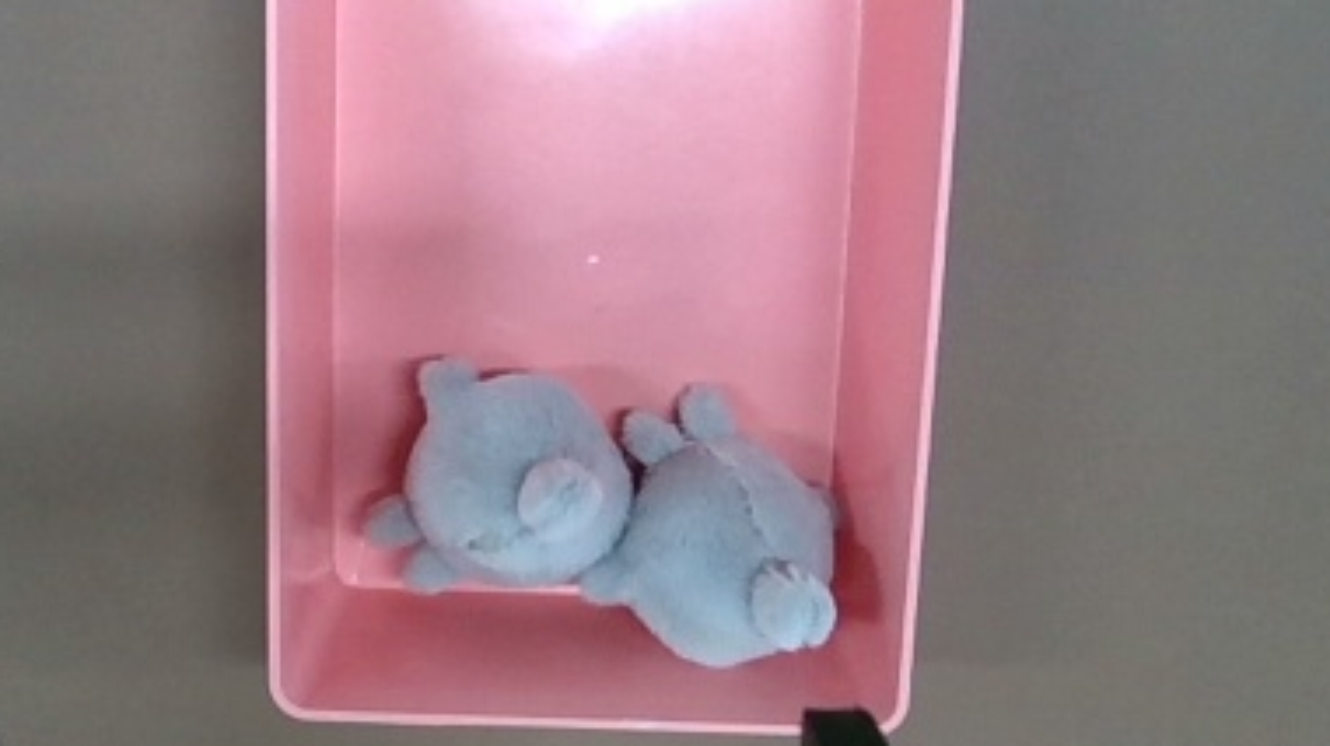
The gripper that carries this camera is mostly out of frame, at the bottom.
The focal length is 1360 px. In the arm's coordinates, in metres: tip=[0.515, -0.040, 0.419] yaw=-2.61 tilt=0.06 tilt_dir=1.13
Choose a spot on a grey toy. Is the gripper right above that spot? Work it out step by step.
Grey toy: at (719, 562)
Spot straight below the gripper: (503, 236)
Error right in the picture ≈ 0.086 m
Error up in the picture ≈ -0.119 m
Picture right, in the arm's axes = (cos(yaw), sin(yaw)) = (cos(-2.61), sin(-2.61)) = (-0.862, -0.507)
Picture up, in the arm's axes = (-sin(yaw), cos(yaw)) = (0.507, -0.862)
Move = error right × picture right + error up × picture up = 0.086 × (-0.862, -0.507) + (-0.119) × (0.507, -0.862) = (-0.134, 0.059) m
Target = tip + move = (0.515, -0.040) + (-0.134, 0.059) = (0.381, 0.019) m
Length of the move = √((-0.134)² + 0.059²) = 0.146 m
Lined up (within 0.02 m)? 0.146 ≥ 0.02, so no
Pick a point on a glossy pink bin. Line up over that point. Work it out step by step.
Glossy pink bin: at (610, 106)
Spot straight below the gripper: (503, 236)
Error right in the picture ≈ 0.046 m
Error up in the picture ≈ 0.054 m
Picture right, in the arm's axes = (cos(yaw), sin(yaw)) = (cos(-2.61), sin(-2.61)) = (-0.862, -0.507)
Picture up, in the arm's axes = (-sin(yaw), cos(yaw)) = (0.507, -0.862)
Move = error right × picture right + error up × picture up = 0.046 × (-0.862, -0.507) + 0.054 × (0.507, -0.862) = (-0.012, -0.070) m
Target = tip + move = (0.515, -0.040) + (-0.012, -0.070) = (0.503, -0.110) m
Length of the move = √((-0.012)² + (-0.070)²) = 0.071 m
Lined up to begin with (within 0.02 m)? 0.071 ≥ 0.02, so no
